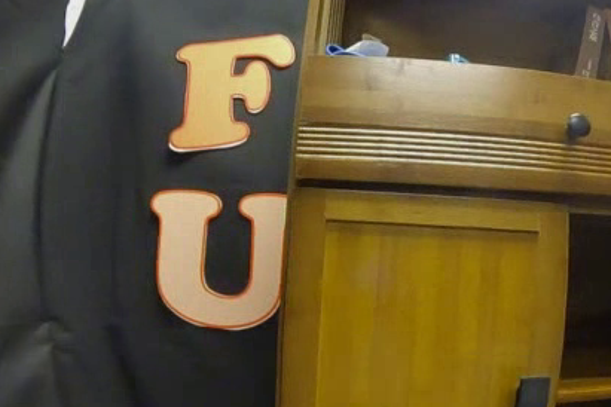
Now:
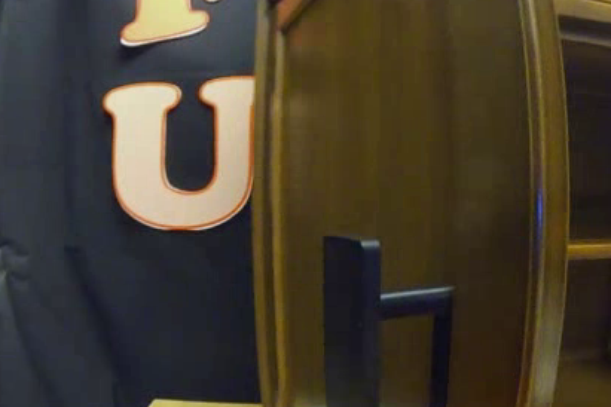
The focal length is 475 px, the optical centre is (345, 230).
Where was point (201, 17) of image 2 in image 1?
[242, 129]
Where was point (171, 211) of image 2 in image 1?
[208, 311]
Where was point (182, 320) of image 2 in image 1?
[210, 402]
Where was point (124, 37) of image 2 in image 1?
[171, 142]
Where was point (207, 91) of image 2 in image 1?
[245, 204]
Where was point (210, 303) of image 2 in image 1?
[237, 390]
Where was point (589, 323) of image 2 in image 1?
out of view
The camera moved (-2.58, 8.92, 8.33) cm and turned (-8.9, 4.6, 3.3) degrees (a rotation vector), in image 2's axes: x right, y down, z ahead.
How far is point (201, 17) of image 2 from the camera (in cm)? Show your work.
Match in image 1: (242, 129)
Lens distortion: too large to triangulate
Estimated depth ≈ 78.8 cm
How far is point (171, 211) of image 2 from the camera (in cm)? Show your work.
Match in image 1: (208, 311)
Lens distortion: too large to triangulate
Estimated depth ≈ 82.1 cm
